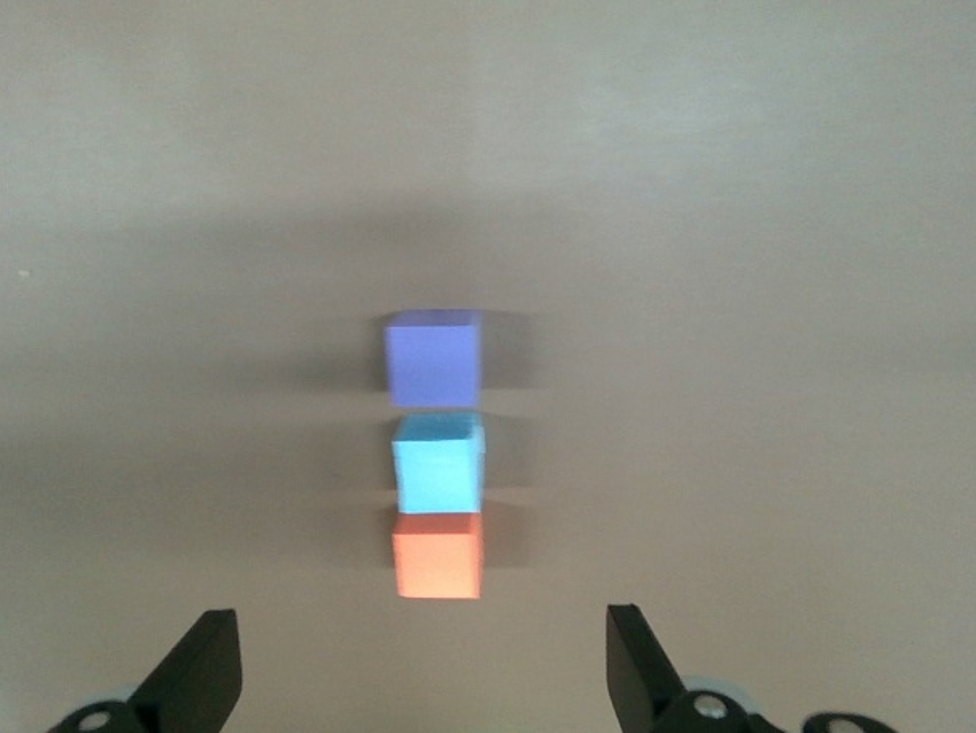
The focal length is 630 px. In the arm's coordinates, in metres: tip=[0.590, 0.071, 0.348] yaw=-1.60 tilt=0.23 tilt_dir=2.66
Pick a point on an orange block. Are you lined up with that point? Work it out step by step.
Orange block: pixel (437, 548)
Spot straight below the gripper: (491, 324)
Gap right in the picture: about -0.040 m
Gap up in the picture: about -0.170 m
Picture right, in the arm's axes = (cos(yaw), sin(yaw)) = (cos(-1.60), sin(-1.60)) = (-0.029, -1.000)
Picture up, in the arm's axes = (-sin(yaw), cos(yaw)) = (1.000, -0.029)
Move = gap right * picture right + gap up * picture up = -0.040 * (-0.029, -1.000) + (-0.170) * (1.000, -0.029) = (-0.169, 0.045) m
Goal = tip + move = (0.590, 0.071) + (-0.169, 0.045) = (0.421, 0.116) m
Length of the move = sqrt((-0.169)^2 + 0.045^2) = 0.175 m
Lined up (within 0.02 m)? 0.175 >= 0.02, so no
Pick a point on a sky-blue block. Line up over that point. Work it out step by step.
Sky-blue block: pixel (437, 447)
Spot straight below the gripper: (491, 324)
Gap right in the picture: about -0.039 m
Gap up in the picture: about -0.083 m
Picture right, in the arm's axes = (cos(yaw), sin(yaw)) = (cos(-1.60), sin(-1.60)) = (-0.029, -1.000)
Picture up, in the arm's axes = (-sin(yaw), cos(yaw)) = (1.000, -0.029)
Move = gap right * picture right + gap up * picture up = -0.039 * (-0.029, -1.000) + (-0.083) * (1.000, -0.029) = (-0.082, 0.041) m
Goal = tip + move = (0.590, 0.071) + (-0.082, 0.041) = (0.508, 0.112) m
Length of the move = sqrt((-0.082)^2 + 0.041^2) = 0.092 m
Lined up already (within 0.02 m)? 0.092 >= 0.02, so no
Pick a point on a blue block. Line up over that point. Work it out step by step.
Blue block: pixel (434, 345)
Spot straight below the gripper: (491, 324)
Gap right in the picture: about -0.038 m
Gap up in the picture: about -0.002 m
Picture right, in the arm's axes = (cos(yaw), sin(yaw)) = (cos(-1.60), sin(-1.60)) = (-0.029, -1.000)
Picture up, in the arm's axes = (-sin(yaw), cos(yaw)) = (1.000, -0.029)
Move = gap right * picture right + gap up * picture up = -0.038 * (-0.029, -1.000) + (-0.002) * (1.000, -0.029) = (-0.001, 0.038) m
Goal = tip + move = (0.590, 0.071) + (-0.001, 0.038) = (0.589, 0.109) m
Length of the move = sqrt((-0.001)^2 + 0.038^2) = 0.038 m
Lined up already (within 0.02 m)? 0.038 >= 0.02, so no
